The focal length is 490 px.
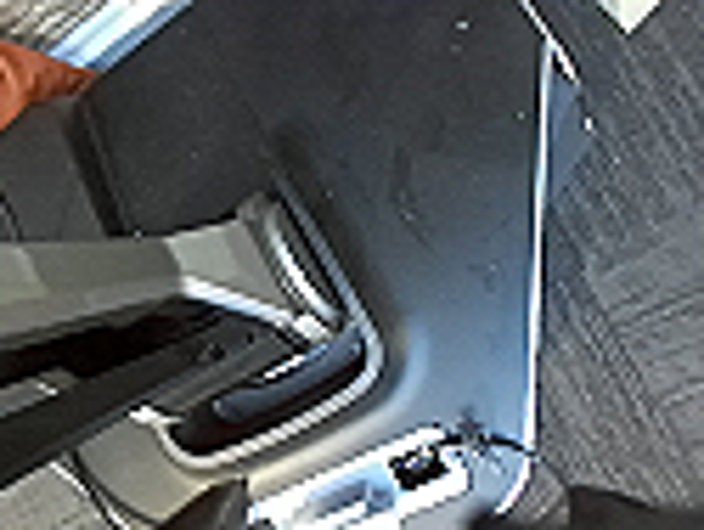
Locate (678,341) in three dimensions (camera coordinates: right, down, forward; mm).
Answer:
(407, 95, 629)

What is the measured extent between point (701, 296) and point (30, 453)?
707 mm

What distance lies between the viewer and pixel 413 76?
40.3cm

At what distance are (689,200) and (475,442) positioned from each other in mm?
446

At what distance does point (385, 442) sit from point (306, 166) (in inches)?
9.45

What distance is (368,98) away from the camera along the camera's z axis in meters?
0.413

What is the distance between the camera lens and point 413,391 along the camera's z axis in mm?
392

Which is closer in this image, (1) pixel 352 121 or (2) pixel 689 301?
(1) pixel 352 121

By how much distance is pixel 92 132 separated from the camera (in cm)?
51.4

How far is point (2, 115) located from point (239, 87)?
0.352 m

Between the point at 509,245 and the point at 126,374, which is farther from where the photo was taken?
the point at 509,245

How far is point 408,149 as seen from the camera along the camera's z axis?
402 mm

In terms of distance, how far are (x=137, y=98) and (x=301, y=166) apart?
0.209 metres

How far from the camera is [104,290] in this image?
207mm

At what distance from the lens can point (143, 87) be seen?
0.497 meters

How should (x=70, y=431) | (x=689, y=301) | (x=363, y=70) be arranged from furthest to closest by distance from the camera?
(x=689, y=301) → (x=363, y=70) → (x=70, y=431)

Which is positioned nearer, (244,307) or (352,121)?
(244,307)

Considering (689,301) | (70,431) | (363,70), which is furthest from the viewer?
(689,301)

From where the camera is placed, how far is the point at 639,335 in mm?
638

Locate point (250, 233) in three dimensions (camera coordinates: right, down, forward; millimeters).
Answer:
(-69, -21, 331)

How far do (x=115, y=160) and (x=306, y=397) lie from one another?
12.51 inches

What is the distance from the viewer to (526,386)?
0.372 meters

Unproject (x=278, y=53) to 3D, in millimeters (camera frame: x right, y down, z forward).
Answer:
(-66, -190, 442)
